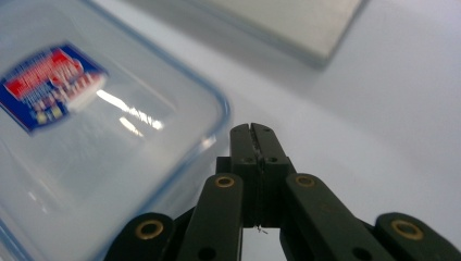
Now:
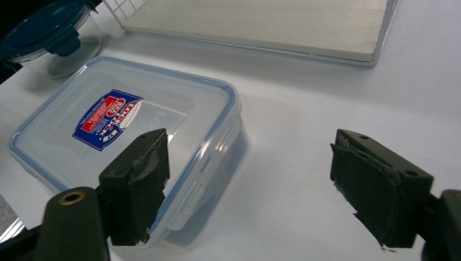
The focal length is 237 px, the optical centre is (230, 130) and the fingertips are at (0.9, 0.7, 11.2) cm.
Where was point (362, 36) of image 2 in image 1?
[324, 34]
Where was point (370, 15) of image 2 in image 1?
[335, 15]
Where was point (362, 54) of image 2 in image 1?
[319, 52]
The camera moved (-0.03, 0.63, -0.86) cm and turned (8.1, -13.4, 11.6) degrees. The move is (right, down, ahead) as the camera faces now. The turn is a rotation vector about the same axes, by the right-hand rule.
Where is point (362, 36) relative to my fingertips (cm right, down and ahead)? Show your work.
In image 1: (324, 34)
Lens distortion: small
With the camera's turn undone = (324, 34) rotated by (-8.1, 13.4, -11.6) degrees = (368, 39)
Shift in x = 368 - 362 = 6 px, too small to triangulate
Depth ~ 23.4 cm
Right of the camera ~ 13.2 cm
Down from the camera ~ -9.4 cm
Offset = (right, down, depth) - fingertips = (13.2, -9.4, 23.4) - (0.9, 0.7, 11.2) = (12.3, -10.1, 12.2) cm
Between the fingers? no
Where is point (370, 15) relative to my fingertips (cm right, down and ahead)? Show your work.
In image 1: (335, 15)
Lens distortion: small
With the camera's turn undone = (335, 15) rotated by (-8.1, 13.4, -11.6) degrees = (375, 17)
Shift in x = 375 - 370 = 5 px, too small to triangulate
Depth ~ 24.6 cm
Right of the camera ~ 14.7 cm
Down from the camera ~ -12.0 cm
Offset = (right, down, depth) - fingertips = (14.7, -12.0, 24.6) - (0.9, 0.7, 11.2) = (13.8, -12.7, 13.4) cm
Between the fingers? no
